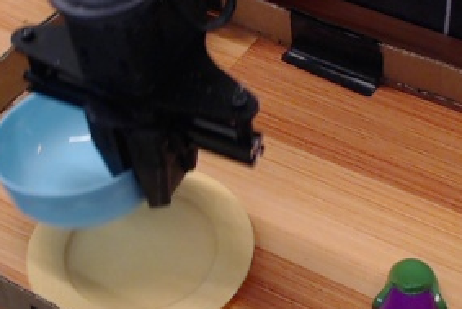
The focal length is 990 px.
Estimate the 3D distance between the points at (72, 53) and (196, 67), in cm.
4.8
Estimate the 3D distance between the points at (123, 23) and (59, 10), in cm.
2.1
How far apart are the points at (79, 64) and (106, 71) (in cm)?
2.0
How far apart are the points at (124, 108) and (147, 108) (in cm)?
0.9
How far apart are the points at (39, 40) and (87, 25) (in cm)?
4.7
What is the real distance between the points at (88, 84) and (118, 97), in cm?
1.5
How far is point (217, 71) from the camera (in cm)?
35.8
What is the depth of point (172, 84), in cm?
35.5
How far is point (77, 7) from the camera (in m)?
0.32
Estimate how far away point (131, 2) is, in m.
0.32
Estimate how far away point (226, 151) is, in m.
0.37
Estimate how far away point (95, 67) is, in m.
0.35
